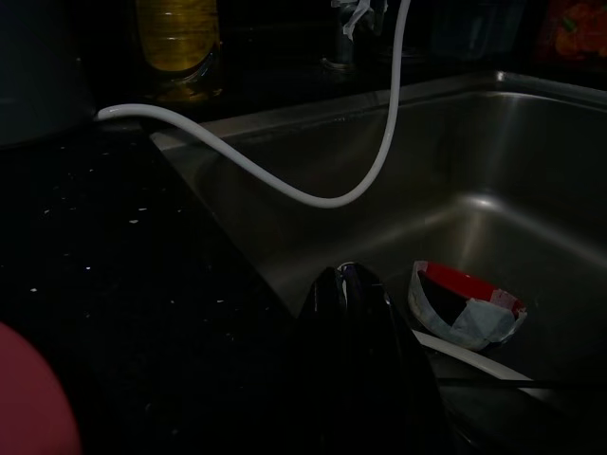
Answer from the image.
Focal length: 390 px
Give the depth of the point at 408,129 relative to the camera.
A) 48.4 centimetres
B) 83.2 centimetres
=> A)
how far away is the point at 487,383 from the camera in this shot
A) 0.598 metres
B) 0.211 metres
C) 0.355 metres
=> C)
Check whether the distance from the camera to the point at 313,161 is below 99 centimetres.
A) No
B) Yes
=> B)
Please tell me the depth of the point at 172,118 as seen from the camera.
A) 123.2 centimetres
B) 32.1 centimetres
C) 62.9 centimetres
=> B)
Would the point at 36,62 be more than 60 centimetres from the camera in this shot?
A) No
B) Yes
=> A)
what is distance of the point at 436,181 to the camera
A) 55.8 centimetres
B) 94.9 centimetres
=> A)
